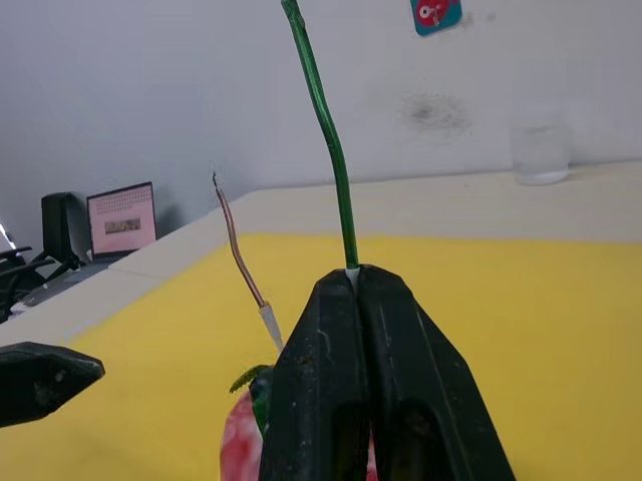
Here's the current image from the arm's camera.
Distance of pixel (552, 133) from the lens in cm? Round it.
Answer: 51 cm.
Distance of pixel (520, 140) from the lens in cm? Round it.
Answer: 54 cm.
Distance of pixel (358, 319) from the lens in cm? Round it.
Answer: 7 cm.
